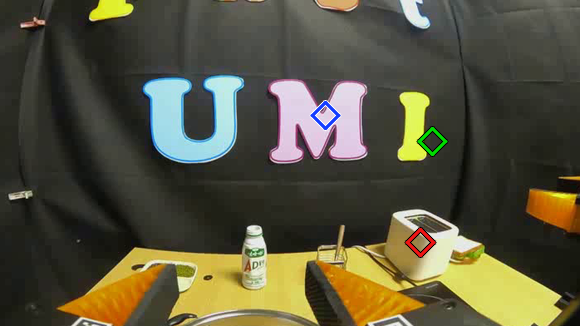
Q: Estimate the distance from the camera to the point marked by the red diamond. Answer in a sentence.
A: The range from the camera to the point marked by the red diamond is 591 mm.
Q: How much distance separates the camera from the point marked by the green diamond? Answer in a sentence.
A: The point marked by the green diamond lies at roughly 979 mm from the camera.
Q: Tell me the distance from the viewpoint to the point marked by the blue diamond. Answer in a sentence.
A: Measured from the camera, the point marked by the blue diamond is 899 mm away.
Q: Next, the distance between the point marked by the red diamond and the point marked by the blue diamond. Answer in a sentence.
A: distance from the point marked by the red diamond to the point marked by the blue diamond is roughly 556 mm
